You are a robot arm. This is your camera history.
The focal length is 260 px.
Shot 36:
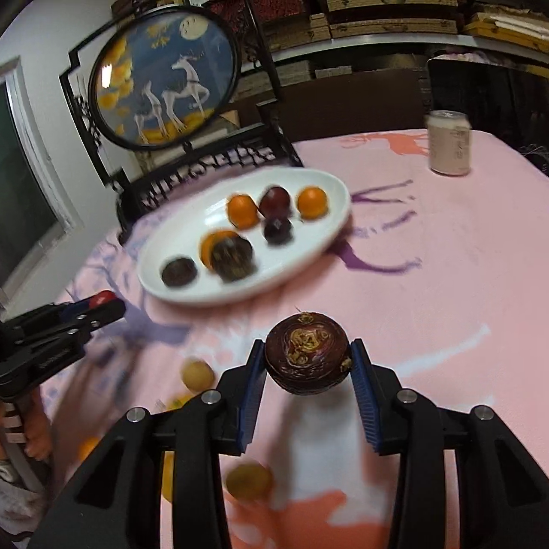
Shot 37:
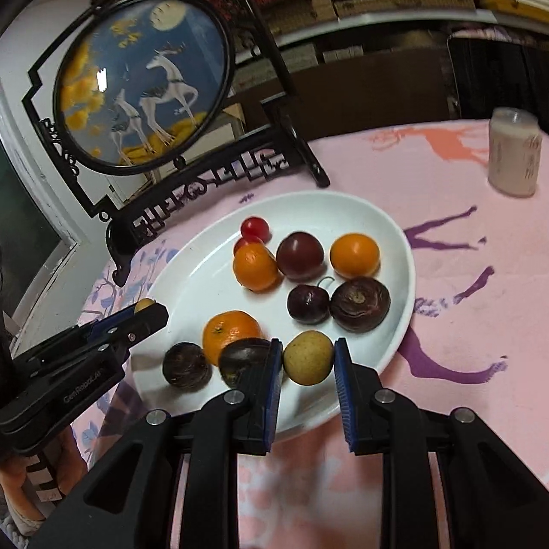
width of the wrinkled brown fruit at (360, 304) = 39 mm
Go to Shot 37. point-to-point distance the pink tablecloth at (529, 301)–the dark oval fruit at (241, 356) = 204 mm
